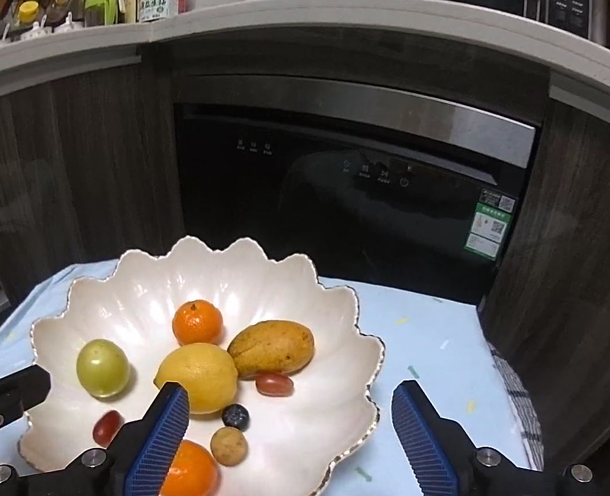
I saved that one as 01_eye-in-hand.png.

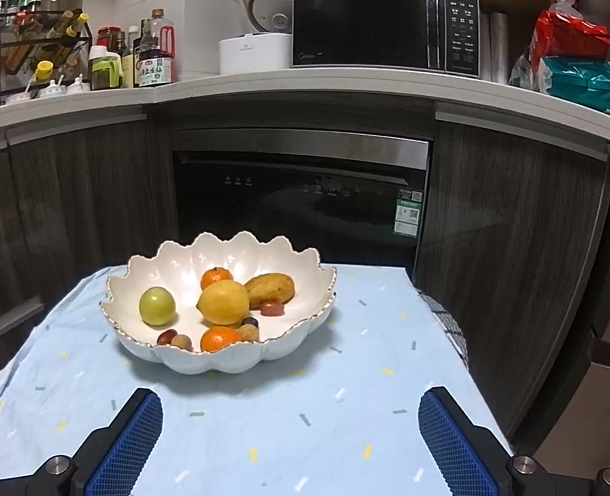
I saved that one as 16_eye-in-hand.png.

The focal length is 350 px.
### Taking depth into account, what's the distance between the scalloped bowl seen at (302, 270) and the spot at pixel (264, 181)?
About 30.1 centimeters.

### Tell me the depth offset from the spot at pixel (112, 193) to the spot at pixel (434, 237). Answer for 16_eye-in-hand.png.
About -10.9 centimeters.

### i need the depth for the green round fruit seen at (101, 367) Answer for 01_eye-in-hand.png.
About 23.1 centimeters.

